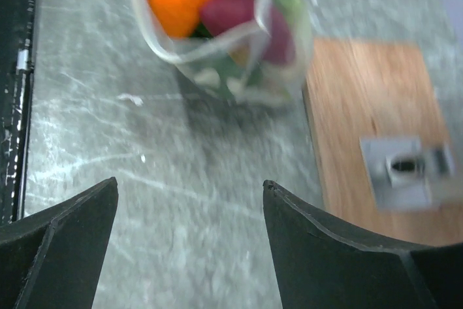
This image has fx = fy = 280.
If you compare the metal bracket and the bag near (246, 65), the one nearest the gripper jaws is the bag.
